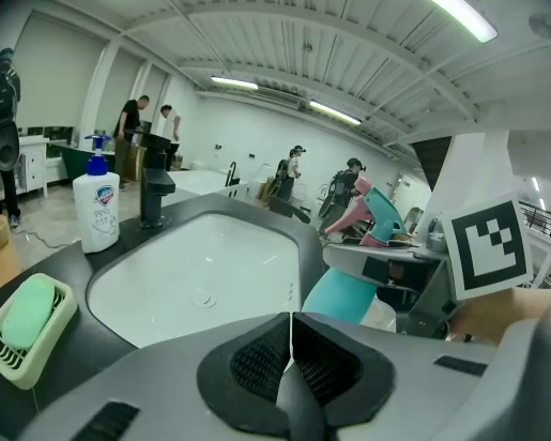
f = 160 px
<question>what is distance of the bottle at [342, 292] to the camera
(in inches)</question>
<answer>6.4 in</answer>
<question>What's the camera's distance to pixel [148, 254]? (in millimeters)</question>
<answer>243 mm</answer>
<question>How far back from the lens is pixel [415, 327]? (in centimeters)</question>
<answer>9.2 cm</answer>
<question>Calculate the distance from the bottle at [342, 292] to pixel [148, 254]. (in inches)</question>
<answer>12.3 in</answer>
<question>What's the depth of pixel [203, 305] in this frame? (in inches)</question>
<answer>7.8 in</answer>
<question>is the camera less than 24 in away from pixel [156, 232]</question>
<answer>yep</answer>
